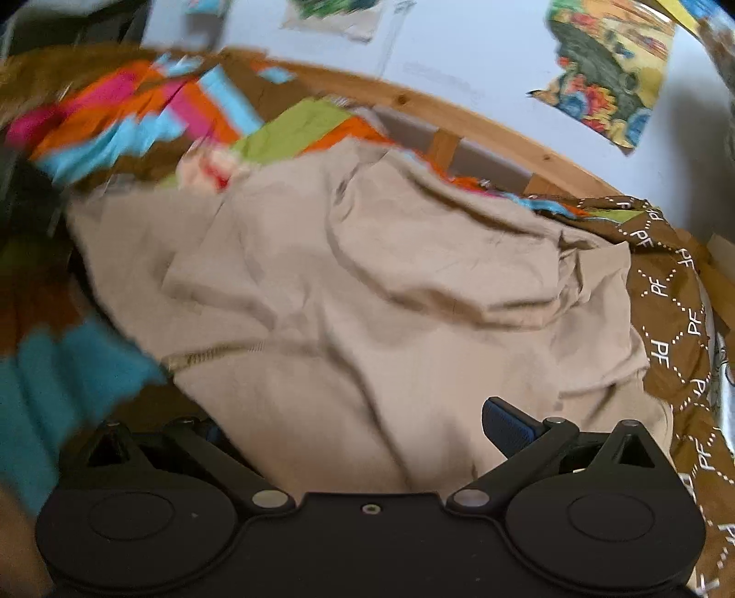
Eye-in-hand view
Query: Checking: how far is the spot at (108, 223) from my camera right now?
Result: Roughly 22.9cm.
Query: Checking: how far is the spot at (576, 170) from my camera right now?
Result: Roughly 48.6cm.
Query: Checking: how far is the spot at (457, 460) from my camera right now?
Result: Roughly 18.3cm.
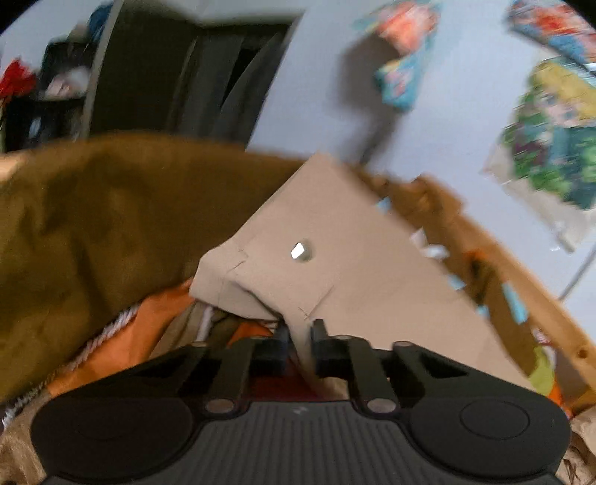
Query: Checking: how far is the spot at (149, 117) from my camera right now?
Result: Roughly 108.6cm.
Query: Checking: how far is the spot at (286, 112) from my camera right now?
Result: Roughly 80.1cm.
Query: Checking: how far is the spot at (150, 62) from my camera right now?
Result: Roughly 91.6cm.
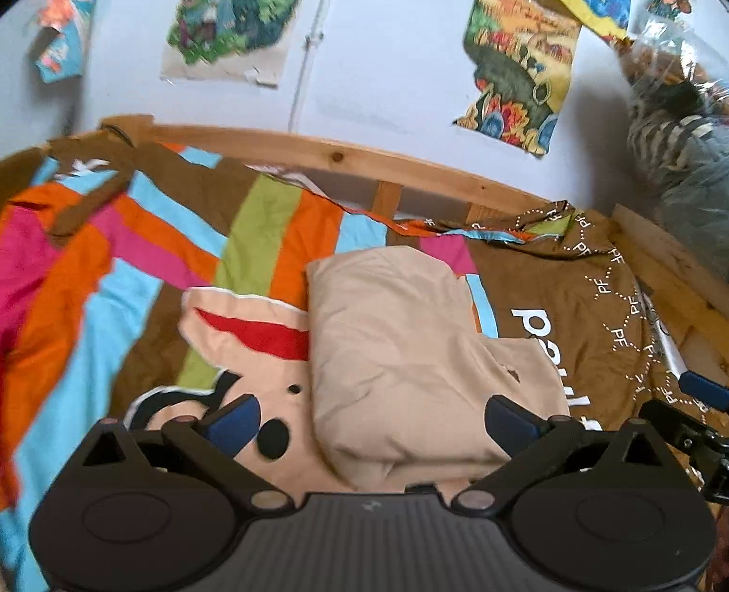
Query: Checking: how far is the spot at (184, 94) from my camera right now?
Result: Roughly 56.0cm.
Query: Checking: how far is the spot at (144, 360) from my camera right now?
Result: Roughly 28.1cm.
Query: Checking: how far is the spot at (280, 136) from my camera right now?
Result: Roughly 57.8cm.
